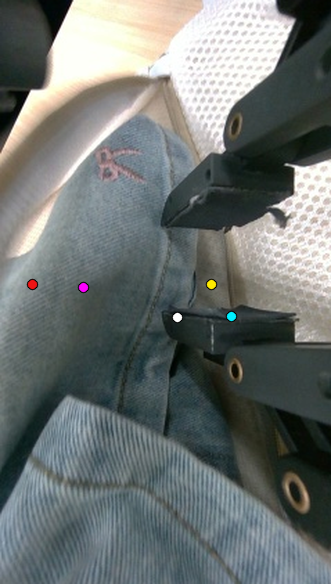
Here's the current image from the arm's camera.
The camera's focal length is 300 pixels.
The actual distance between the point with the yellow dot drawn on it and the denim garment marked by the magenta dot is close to 5.3 cm.
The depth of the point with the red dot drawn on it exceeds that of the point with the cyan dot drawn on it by 2.7 cm.
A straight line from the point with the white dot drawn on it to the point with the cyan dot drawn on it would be 1.8 cm long.
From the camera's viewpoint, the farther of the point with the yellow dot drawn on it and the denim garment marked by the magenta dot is the point with the yellow dot drawn on it.
